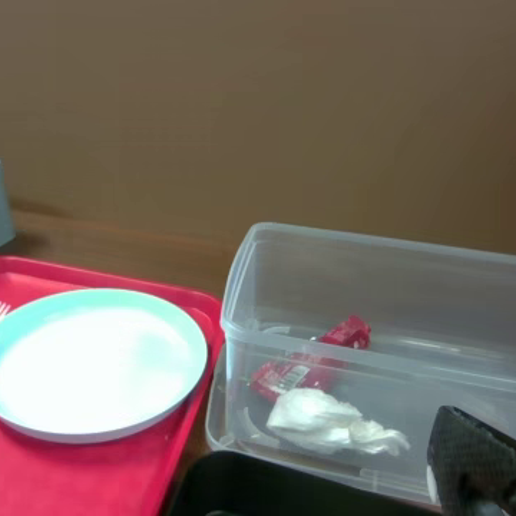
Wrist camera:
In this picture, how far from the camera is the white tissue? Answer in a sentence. The photo places the white tissue at a depth of 29.5cm.
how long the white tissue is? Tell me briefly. In real life, the white tissue is about 7.1cm long.
